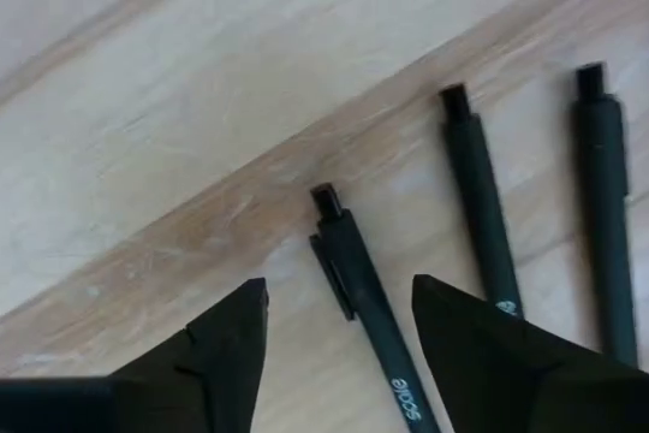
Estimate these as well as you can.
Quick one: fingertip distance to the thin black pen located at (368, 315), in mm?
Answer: 14
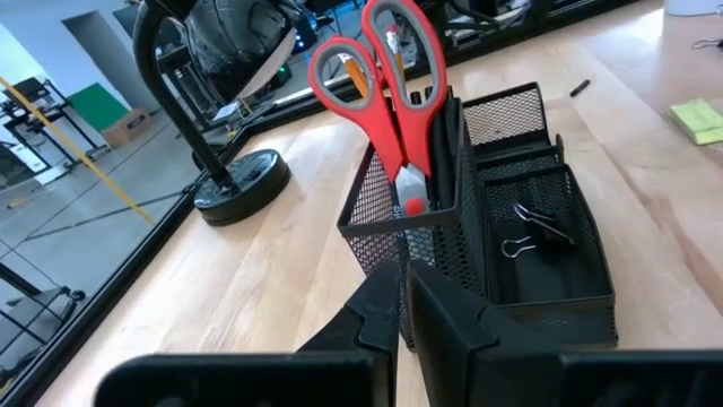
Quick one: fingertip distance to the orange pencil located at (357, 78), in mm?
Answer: 153
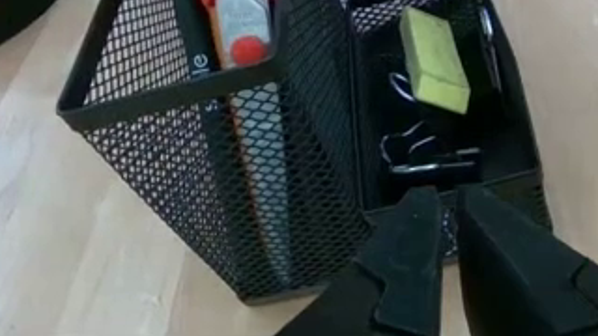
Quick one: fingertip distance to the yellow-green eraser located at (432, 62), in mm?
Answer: 106
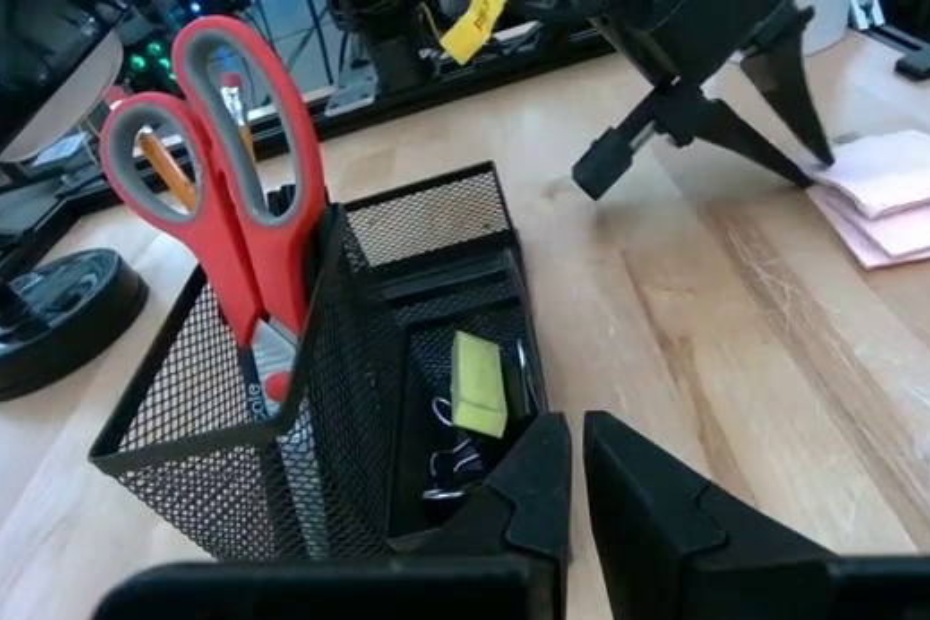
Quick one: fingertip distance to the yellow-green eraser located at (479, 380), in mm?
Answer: 118
